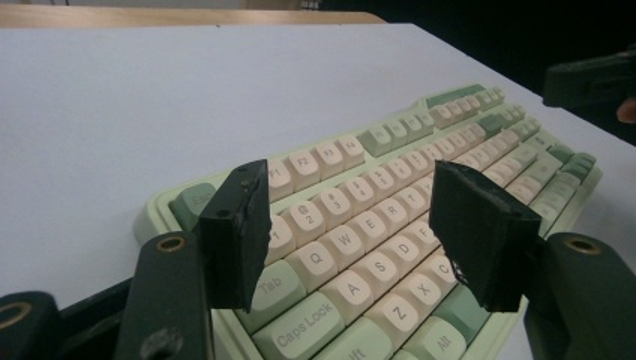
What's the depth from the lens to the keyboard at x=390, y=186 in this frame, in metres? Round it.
0.18 metres

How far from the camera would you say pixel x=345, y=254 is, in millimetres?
144 millimetres

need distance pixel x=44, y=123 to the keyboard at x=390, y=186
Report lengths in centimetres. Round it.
21 centimetres

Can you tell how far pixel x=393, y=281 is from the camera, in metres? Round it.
0.14 metres

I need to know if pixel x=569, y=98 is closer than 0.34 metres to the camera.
yes

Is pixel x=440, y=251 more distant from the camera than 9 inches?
no

